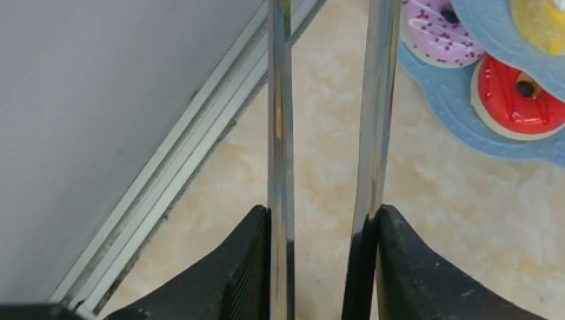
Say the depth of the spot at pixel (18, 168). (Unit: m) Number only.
0.325
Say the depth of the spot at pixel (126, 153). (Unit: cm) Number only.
41.8
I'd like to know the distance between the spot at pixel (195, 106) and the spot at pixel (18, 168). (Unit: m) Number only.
0.135
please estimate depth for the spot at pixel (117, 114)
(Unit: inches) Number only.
14.7
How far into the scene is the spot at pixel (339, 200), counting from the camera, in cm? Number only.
36.7
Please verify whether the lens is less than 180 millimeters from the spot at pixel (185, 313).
yes
